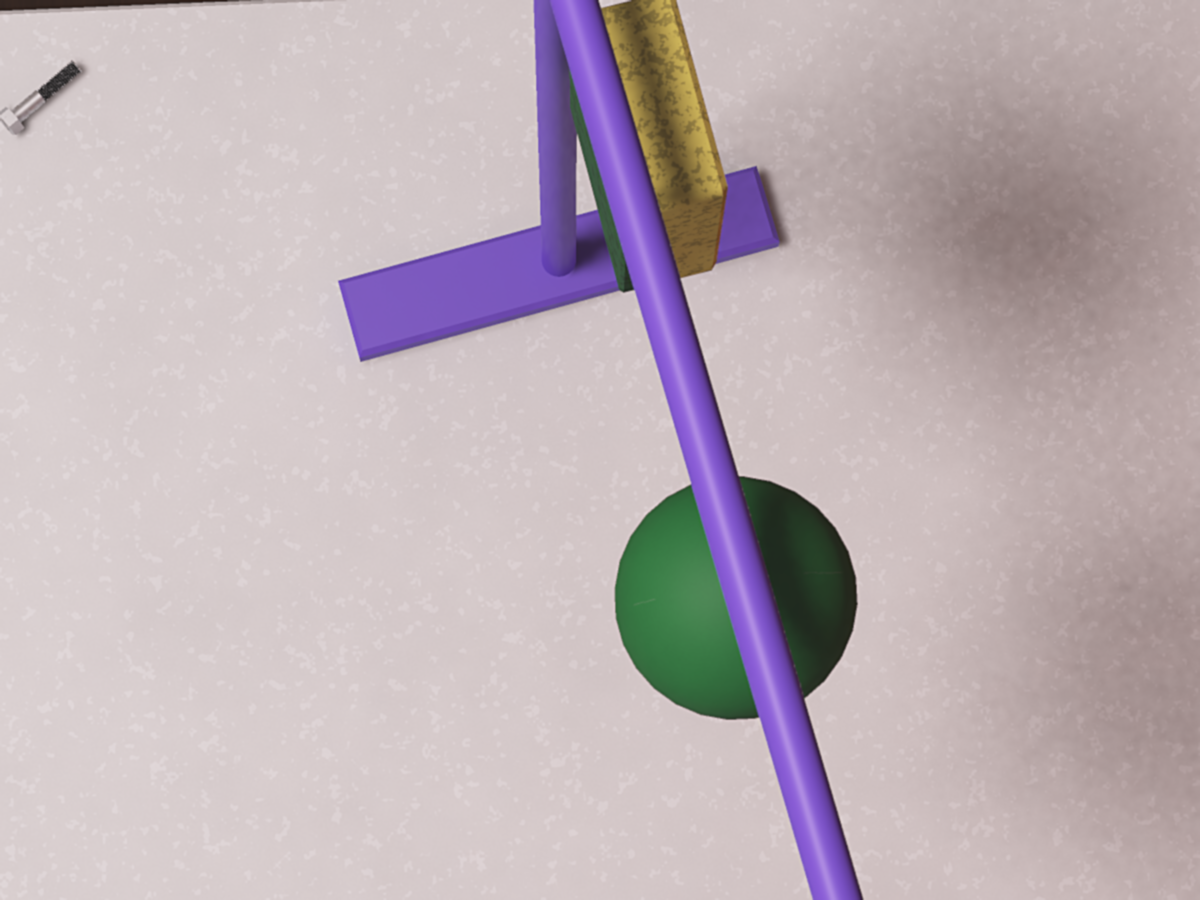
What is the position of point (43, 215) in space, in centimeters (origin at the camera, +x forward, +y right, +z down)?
(142.0, -20.6, -8.7)

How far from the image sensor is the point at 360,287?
140.4 cm

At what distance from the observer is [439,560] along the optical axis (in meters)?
1.40

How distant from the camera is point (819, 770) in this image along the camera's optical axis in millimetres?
983

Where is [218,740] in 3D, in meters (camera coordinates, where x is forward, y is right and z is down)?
(1.386, -0.138, 0.105)

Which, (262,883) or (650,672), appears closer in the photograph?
(650,672)

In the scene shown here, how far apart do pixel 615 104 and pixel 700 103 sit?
0.156 feet

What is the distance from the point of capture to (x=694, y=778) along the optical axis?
138.5 cm

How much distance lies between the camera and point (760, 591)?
990 millimetres

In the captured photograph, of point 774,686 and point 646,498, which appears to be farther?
point 646,498

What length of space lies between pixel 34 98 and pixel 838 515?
334mm

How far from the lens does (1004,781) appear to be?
54.54 inches

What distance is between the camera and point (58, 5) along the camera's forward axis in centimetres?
210.6

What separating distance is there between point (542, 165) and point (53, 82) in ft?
0.83

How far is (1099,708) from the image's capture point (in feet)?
4.56

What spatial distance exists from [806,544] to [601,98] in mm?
131
